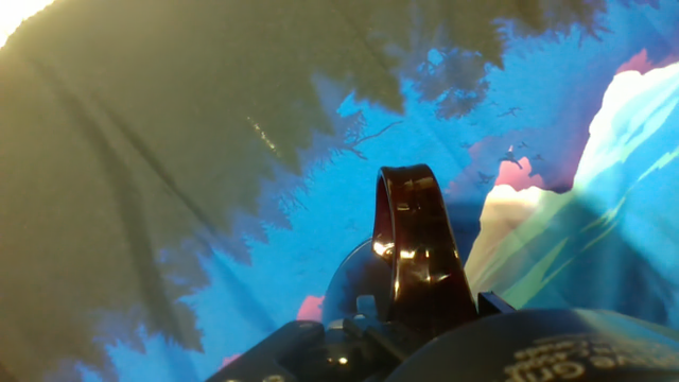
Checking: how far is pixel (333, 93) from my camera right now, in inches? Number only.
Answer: 17
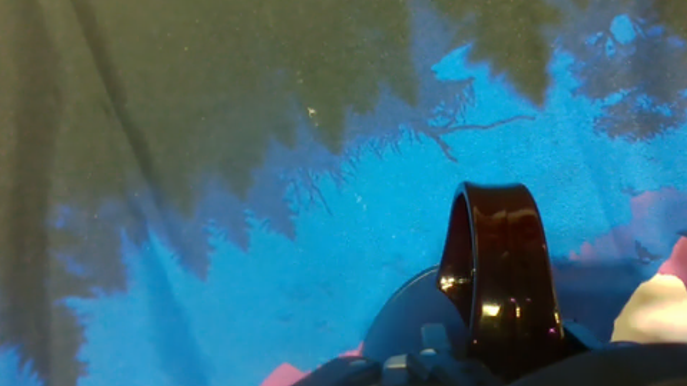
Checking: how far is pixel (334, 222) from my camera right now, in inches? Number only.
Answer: 13
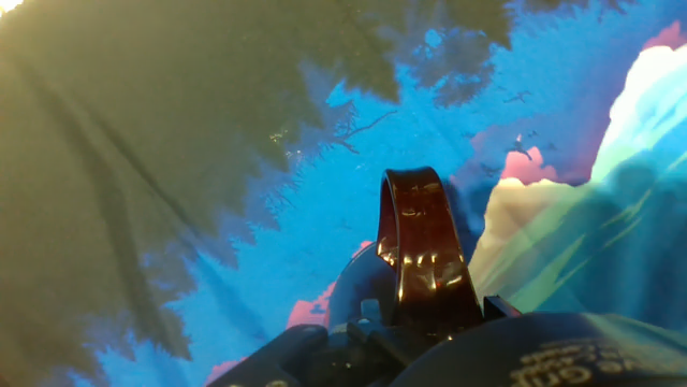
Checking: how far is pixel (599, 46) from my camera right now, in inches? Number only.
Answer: 15
